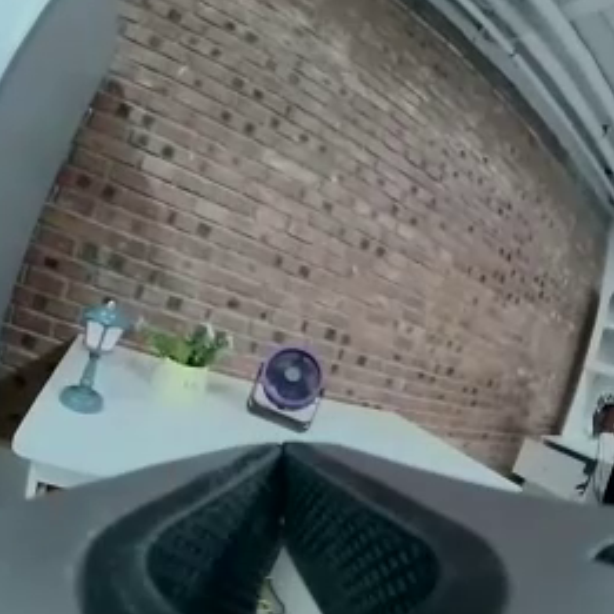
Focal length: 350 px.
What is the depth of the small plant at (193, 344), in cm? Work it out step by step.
True span: about 18.1 cm
Edge pixels: (149, 344), (229, 344)
Apparent span = 229 - 149 = 80 px
Distance from the camera = focal length * true span / apparent span = 350 * 18.1 / 80 = 79.2 cm
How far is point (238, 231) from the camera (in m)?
1.053
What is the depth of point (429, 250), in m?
1.360
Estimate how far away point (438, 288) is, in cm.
139.9
